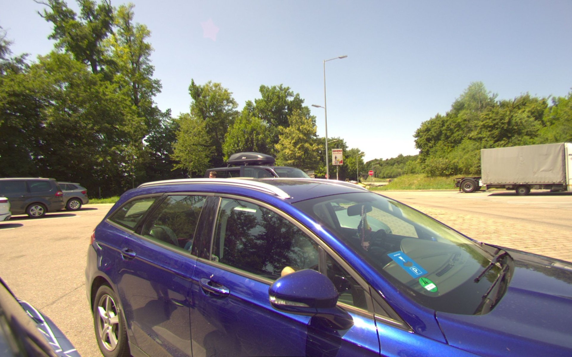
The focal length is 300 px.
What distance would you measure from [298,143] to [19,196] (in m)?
17.6

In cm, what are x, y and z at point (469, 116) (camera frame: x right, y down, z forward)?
(2764, -880, 4378)

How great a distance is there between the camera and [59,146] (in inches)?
967

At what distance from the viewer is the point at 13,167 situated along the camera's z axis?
2104 cm

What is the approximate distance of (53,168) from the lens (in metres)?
24.7

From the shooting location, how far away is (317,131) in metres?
24.2

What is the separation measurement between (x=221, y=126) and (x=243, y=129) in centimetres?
1624

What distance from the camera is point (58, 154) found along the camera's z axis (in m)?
23.4

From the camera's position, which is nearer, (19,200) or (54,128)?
(19,200)

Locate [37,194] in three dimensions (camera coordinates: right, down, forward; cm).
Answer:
(-1043, 69, 1271)

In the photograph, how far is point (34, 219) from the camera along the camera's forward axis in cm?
1257

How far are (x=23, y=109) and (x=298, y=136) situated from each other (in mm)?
21130

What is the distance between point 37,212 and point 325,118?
21525mm

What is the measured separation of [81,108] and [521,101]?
53.7 m

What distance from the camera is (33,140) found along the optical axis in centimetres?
2313

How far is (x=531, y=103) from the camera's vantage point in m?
40.4

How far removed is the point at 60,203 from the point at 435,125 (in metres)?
48.4

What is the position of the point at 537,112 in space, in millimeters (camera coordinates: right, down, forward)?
(33314, -8259, 38728)

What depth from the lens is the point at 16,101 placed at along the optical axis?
2096cm

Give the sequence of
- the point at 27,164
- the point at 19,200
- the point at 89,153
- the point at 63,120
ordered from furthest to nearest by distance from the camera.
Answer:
the point at 89,153 → the point at 63,120 → the point at 27,164 → the point at 19,200

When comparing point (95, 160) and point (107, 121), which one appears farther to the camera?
point (107, 121)

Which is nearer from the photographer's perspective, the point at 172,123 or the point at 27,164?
the point at 27,164

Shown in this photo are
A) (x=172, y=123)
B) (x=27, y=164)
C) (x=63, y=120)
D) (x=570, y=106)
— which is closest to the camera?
(x=27, y=164)
